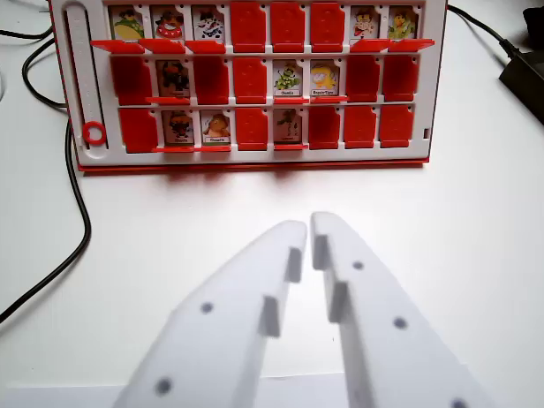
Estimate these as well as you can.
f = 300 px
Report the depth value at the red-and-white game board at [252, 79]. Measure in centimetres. 25.0 cm
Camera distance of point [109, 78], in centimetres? 24.5 cm
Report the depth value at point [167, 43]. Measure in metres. 0.221 m
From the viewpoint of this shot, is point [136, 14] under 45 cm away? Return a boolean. true
